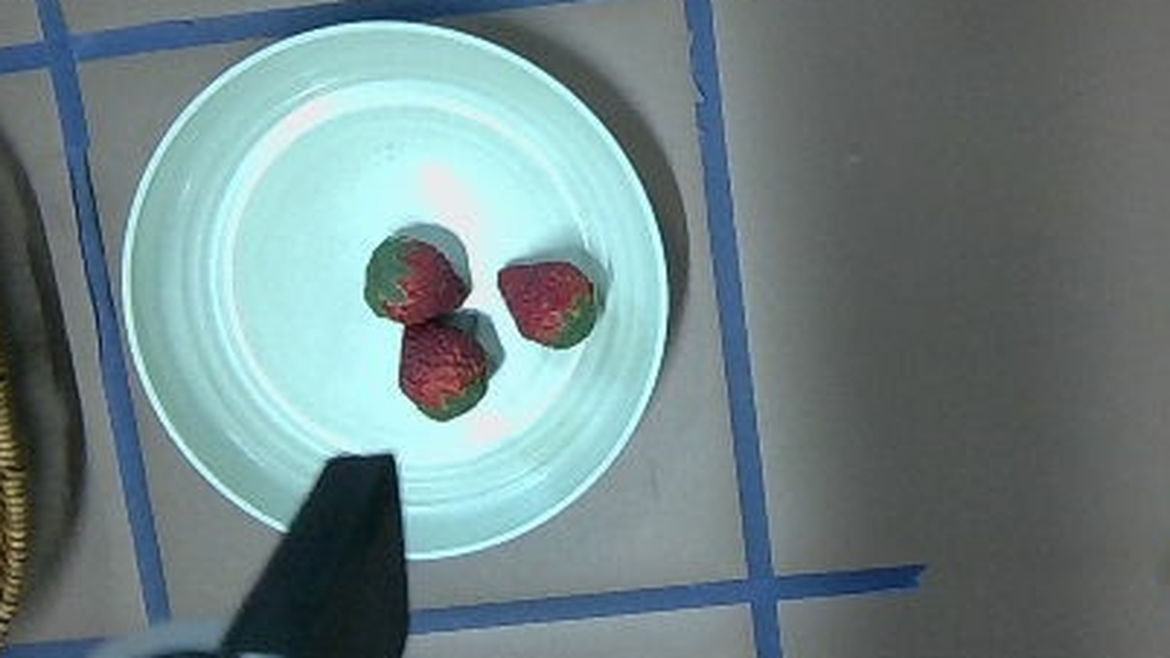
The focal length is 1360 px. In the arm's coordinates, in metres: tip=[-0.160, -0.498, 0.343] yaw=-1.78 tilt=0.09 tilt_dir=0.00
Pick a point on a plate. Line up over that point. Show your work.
Plate: at (353, 135)
Spot straight below the gripper: (782, 156)
Error right in the image ≈ -0.157 m
Error up in the image ≈ 0.011 m
Image right, in the arm's axes = (cos(yaw), sin(yaw)) = (cos(-1.78), sin(-1.78)) = (-0.208, -0.978)
Image up, in the arm's axes = (-sin(yaw), cos(yaw)) = (0.978, -0.208)
Move = error right × image right + error up × image up = -0.157 × (-0.208, -0.978) + 0.011 × (0.978, -0.208) = (0.043, 0.151) m
Goal = tip + move = (-0.160, -0.498) + (0.043, 0.151) = (-0.117, -0.347) m
Length of the move = √(0.043² + 0.151²) = 0.157 m
Lined up to begin with (within 0.02 m)? 0.157 ≥ 0.02, so no
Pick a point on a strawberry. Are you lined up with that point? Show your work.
Strawberry: at (554, 304)
Spot straight below the gripper: (782, 156)
Error right in the image ≈ -0.081 m
Error up in the image ≈ -0.048 m
Image right, in the arm's axes = (cos(yaw), sin(yaw)) = (cos(-1.78), sin(-1.78)) = (-0.208, -0.978)
Image up, in the arm's axes = (-sin(yaw), cos(yaw)) = (0.978, -0.208)
Move = error right × image right + error up × image up = -0.081 × (-0.208, -0.978) + (-0.048) × (0.978, -0.208) = (-0.030, 0.089) m
Goal = tip + move = (-0.160, -0.498) + (-0.030, 0.089) = (-0.190, -0.409) m
Length of the move = √((-0.030)² + 0.089²) = 0.094 m
Lined up (within 0.02 m)? 0.094 ≥ 0.02, so no
